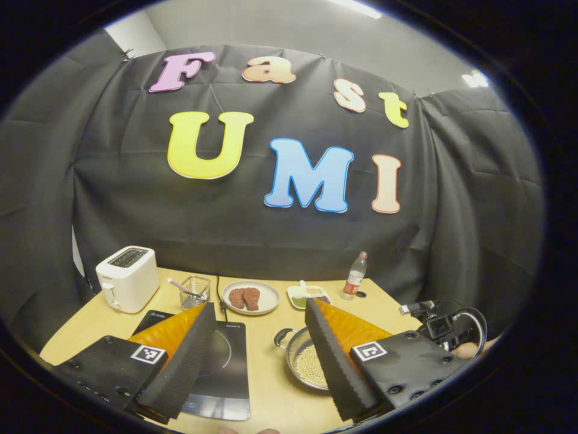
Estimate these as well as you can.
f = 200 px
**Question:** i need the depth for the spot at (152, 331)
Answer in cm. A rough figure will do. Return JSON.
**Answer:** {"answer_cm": 7}

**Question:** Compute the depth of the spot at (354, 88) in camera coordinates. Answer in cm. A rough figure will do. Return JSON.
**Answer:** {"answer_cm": 80}

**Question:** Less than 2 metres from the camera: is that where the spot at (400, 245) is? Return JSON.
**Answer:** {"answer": true}

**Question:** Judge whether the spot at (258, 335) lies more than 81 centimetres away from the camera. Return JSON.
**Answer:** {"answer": false}

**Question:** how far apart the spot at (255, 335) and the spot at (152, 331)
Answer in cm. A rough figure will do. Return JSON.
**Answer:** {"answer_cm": 50}

